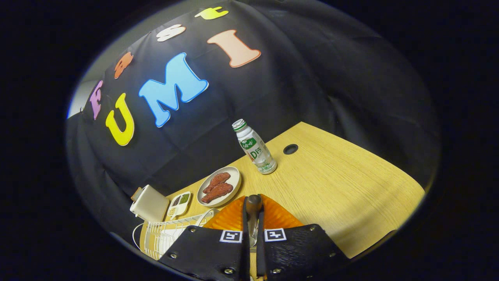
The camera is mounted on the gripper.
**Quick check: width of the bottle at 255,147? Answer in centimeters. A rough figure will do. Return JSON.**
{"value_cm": 6}

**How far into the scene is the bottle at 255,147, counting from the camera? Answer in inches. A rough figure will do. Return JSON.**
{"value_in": 13}

